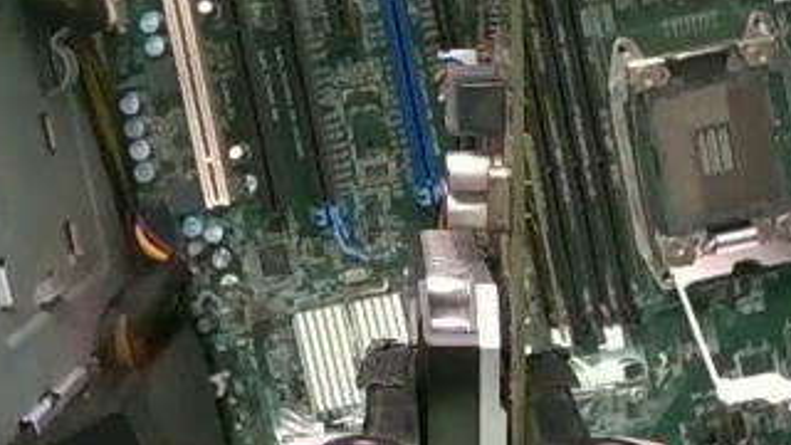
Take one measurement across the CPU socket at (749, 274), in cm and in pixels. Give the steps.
Physical size ≈ 13.8 cm
Edges: (680, 52), (790, 404)
Size in the image = √((790 - 680)² + (404 - 52)²) = 369 px
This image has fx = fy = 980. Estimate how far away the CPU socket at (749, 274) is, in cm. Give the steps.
Distance = focal length × physical size / size in the image = 980 × 13.8 / 369 = 36.7 cm
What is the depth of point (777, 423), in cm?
39.9
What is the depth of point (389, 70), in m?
0.392
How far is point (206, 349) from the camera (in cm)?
39.4
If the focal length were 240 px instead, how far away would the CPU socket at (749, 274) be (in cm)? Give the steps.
Distance = focal length × physical size / size in the image = 240 × 13.8 / 369 = 9.0 cm
